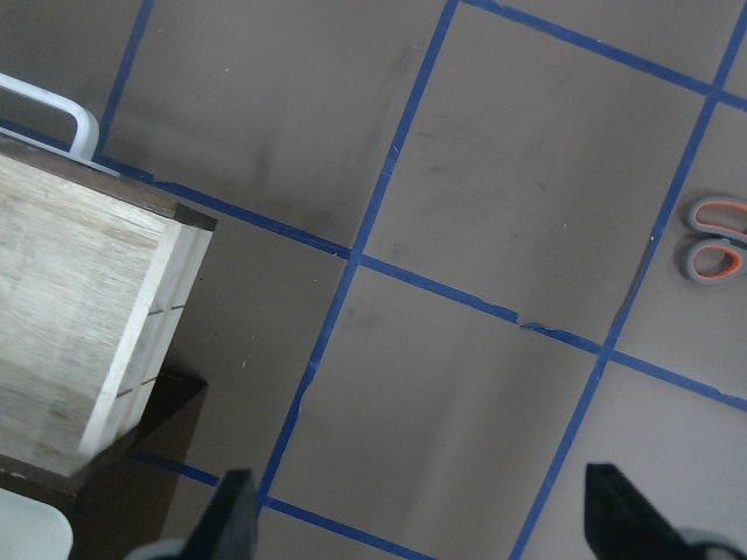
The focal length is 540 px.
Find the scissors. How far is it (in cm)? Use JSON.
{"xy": [714, 259], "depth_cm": 47.3}
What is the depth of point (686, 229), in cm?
47.1
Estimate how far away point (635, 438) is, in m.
0.49
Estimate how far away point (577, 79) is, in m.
0.46
